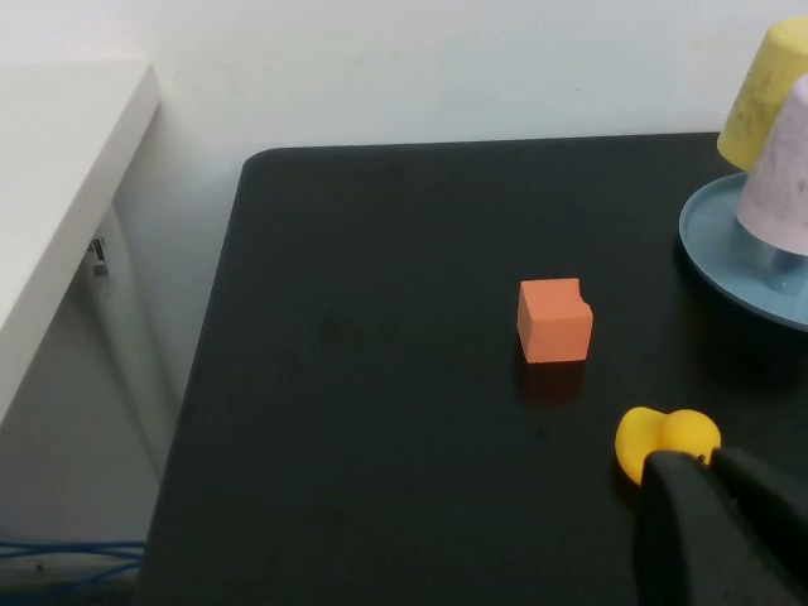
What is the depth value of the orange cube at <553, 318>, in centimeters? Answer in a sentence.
The range from the camera to the orange cube at <553, 318> is 44.4 cm.
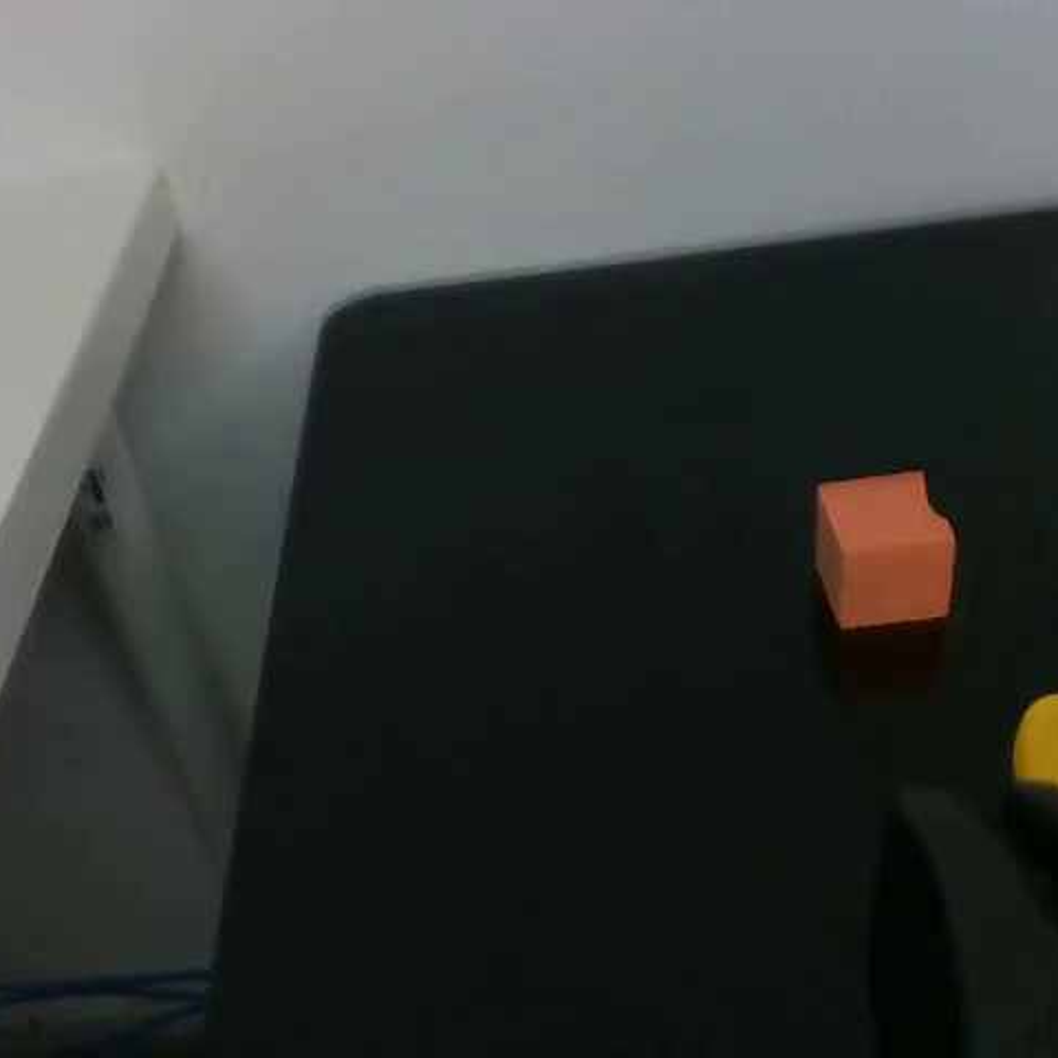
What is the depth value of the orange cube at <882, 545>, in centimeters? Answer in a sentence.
The range from the camera to the orange cube at <882, 545> is 43.7 cm.
